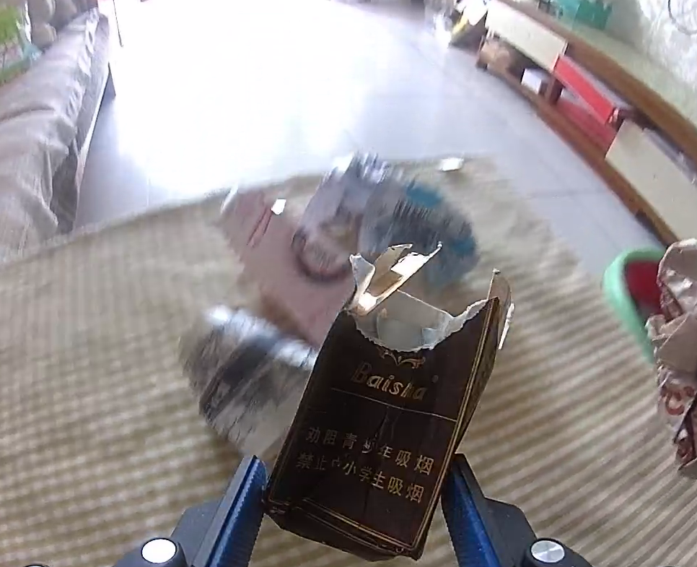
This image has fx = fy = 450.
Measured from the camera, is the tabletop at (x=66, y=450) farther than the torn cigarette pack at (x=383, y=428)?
Yep

